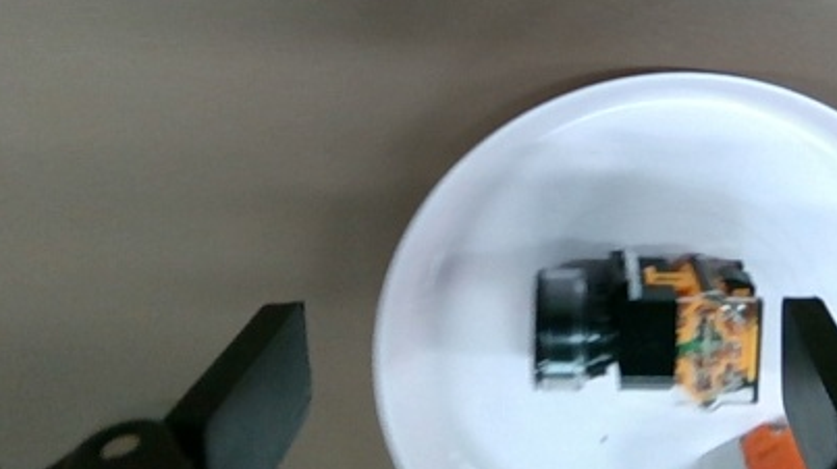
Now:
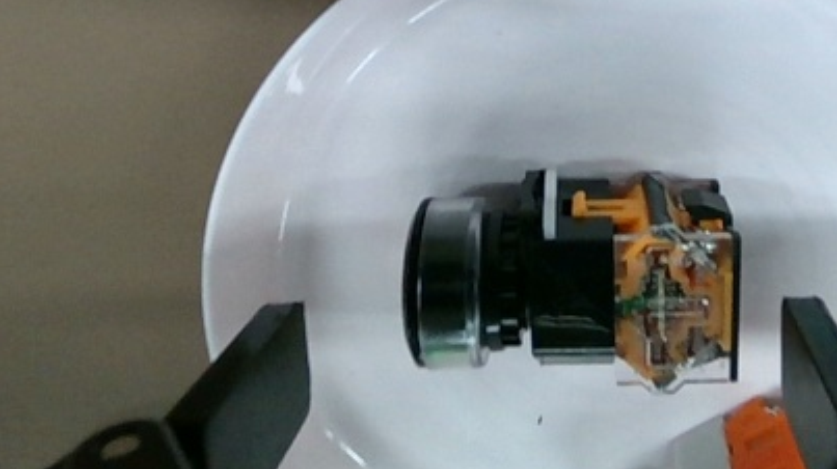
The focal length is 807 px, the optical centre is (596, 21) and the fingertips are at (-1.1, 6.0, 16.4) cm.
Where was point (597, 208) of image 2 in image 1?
[662, 279]
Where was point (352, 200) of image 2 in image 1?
[484, 267]
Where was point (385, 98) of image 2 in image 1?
[512, 195]
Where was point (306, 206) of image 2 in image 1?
[453, 273]
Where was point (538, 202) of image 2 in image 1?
[623, 273]
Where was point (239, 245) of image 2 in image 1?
[408, 300]
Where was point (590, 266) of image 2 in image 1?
[660, 319]
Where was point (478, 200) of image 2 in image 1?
[580, 270]
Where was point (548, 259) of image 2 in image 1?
[631, 314]
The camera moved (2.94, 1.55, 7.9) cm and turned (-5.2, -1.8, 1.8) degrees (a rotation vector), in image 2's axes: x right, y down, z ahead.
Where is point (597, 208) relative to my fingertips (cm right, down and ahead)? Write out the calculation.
Same point in image 1: (662, 279)
Lens distortion: small
With the camera's turn undone = (662, 279) rotated by (5.2, 1.8, -1.8) degrees = (692, 199)
Parallax in x = 692 - 597 = 95 px
Pixels from centre = 692 - 596 = 96 px
Depth = (focal length * move right - pixels from centre * move ahead) / parallax = (807 * 2.94 - 96 * 7.9) / 95 = (2372.58 - 758.4) / 95 = 1614.18 / 95 = 17.0 cm
Right of the camera = (x - centre x) * depth / focal length = (597 - 596) * 17.0 / 807 = 0.0 cm
Down from the camera = (y - centre y) * depth / focal length = (208 - 21) * 17.0 / 807 = 3.9 cm
From the fingertips = (right, down, depth) - fingertips = (0.0, 3.9, 17.0) - (-1.1, 6.0, 16.4) = (1.1, -2.1, 0.6) cm
Between the fingers? no
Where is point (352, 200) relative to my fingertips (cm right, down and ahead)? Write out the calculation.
Same point in image 1: (484, 267)
Lens distortion: small
With the camera's turn undone = (484, 267) rotated by (5.2, 1.8, -1.8) degrees = (518, 191)
Parallax in x = 518 - 352 = 166 px
Pixels from centre = 518 - 596 = -78 px
Depth = (focal length * move right - pixels from centre * move ahead) / parallax = (807 * 2.94 - (-78) * 7.9) / 166 = (2372.58 - (-616.2)) / 166 = 2988.78 / 166 = 18.0 cm
Right of the camera = (x - centre x) * depth / focal length = (352 - 596) * 18.0 / 807 = -5.4 cm
Down from the camera = (y - centre y) * depth / focal length = (200 - 21) * 18.0 / 807 = 4.0 cm
From the fingertips = (right, down, depth) - fingertips = (-5.4, 4.0, 18.0) - (-1.1, 6.0, 16.4) = (-4.3, -2.0, 1.6) cm
Between the fingers? no
